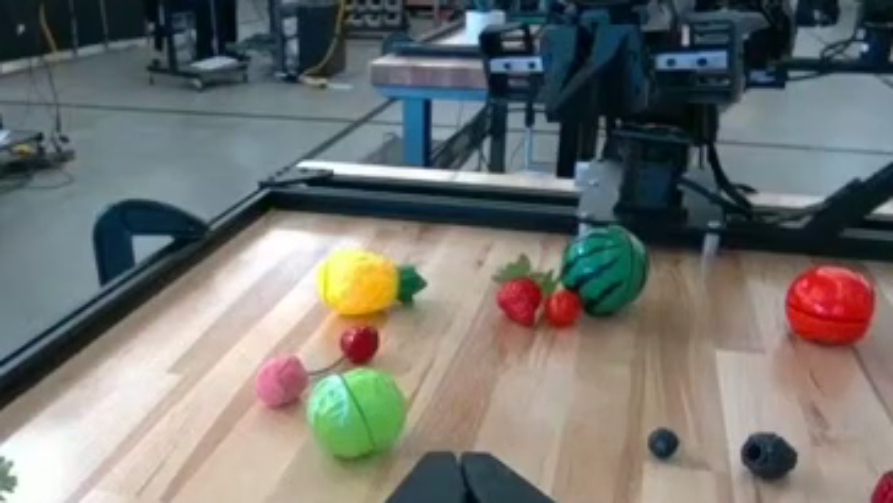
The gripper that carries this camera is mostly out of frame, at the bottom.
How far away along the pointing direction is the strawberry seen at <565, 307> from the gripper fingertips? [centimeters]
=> Roughly 42.2 centimeters ahead of the tips.
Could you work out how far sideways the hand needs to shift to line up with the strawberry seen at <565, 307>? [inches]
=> I'd say 4.0 inches to the right.
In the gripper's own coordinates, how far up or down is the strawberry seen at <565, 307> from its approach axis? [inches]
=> It's 3.9 inches down in the gripper's frame.
